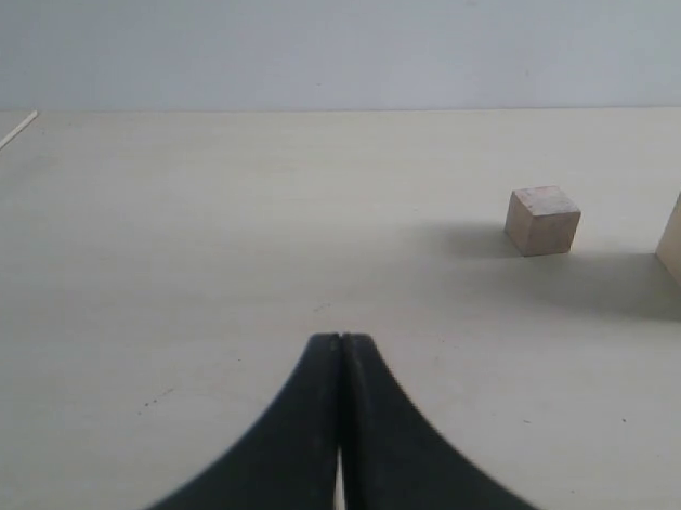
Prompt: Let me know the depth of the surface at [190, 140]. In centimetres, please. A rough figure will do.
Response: 60 centimetres.

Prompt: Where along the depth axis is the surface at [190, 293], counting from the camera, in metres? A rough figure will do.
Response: Looks like 0.40 metres.

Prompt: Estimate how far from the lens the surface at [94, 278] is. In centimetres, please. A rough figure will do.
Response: It's 41 centimetres away.

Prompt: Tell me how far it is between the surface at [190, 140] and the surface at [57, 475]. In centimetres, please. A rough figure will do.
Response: Looks like 40 centimetres.

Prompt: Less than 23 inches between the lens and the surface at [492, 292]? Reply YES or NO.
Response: YES

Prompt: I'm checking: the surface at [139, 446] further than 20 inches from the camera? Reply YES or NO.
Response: NO

